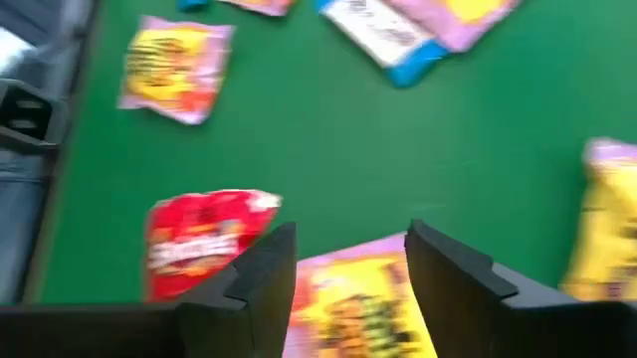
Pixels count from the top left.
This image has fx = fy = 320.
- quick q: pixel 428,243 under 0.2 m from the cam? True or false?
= true
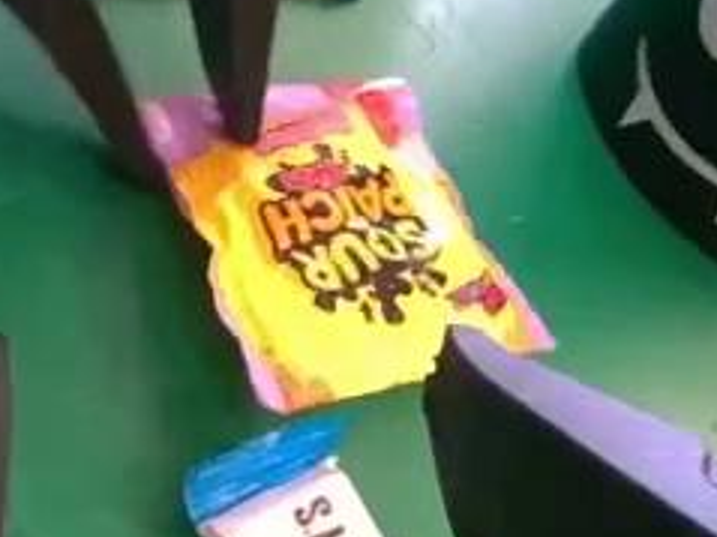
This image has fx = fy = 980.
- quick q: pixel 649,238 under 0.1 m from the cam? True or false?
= false
